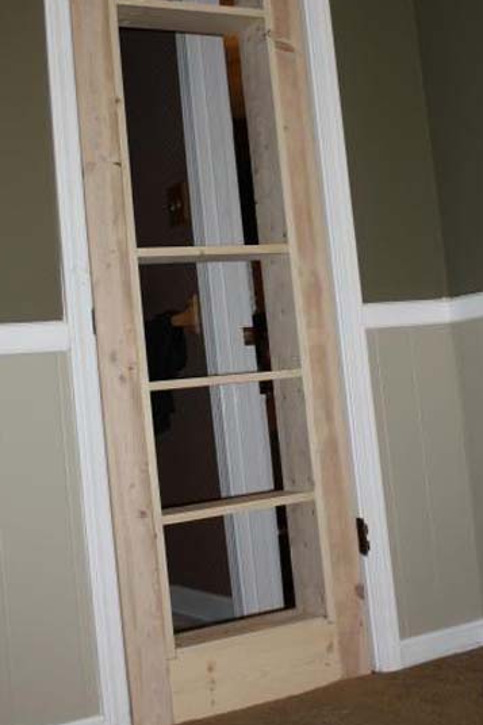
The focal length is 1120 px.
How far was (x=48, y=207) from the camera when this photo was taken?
259cm

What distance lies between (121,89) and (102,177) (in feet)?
0.78

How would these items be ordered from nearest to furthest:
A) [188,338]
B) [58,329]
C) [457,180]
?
[58,329]
[457,180]
[188,338]

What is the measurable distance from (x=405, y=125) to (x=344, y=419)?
86 centimetres

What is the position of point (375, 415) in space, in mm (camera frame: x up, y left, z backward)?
(-139, -349, -2940)

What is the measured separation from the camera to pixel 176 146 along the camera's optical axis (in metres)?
3.70

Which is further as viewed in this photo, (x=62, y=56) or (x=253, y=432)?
(x=253, y=432)

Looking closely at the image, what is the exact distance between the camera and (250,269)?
348 cm

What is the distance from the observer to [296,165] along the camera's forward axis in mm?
2924

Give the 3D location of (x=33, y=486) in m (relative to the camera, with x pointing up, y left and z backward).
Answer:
(-0.27, 0.46, -2.51)

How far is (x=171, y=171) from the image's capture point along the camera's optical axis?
376cm

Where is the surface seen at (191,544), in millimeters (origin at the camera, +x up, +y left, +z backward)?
(-627, 172, -3969)

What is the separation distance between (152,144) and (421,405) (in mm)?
1437

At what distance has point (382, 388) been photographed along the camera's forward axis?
9.72 feet

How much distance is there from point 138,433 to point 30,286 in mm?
421

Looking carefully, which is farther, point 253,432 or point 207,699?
point 253,432

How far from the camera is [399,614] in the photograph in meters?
2.94

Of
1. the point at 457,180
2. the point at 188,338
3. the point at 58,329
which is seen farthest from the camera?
the point at 188,338

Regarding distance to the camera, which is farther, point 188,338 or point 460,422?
point 188,338

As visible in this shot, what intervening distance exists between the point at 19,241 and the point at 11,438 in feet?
1.45

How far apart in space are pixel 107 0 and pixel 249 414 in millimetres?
1336

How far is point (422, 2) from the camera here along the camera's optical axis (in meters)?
3.11

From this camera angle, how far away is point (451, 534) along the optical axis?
304 centimetres
